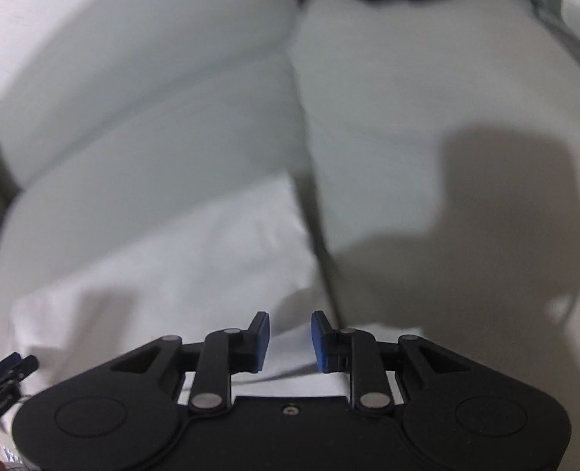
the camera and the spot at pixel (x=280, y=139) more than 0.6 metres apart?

No.

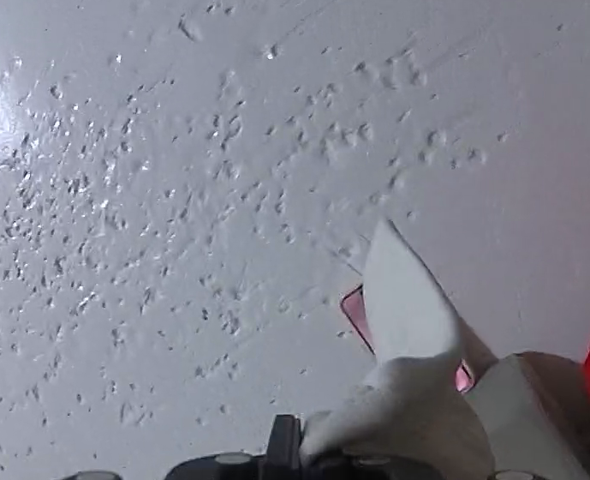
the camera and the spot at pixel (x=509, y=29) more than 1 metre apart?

No.

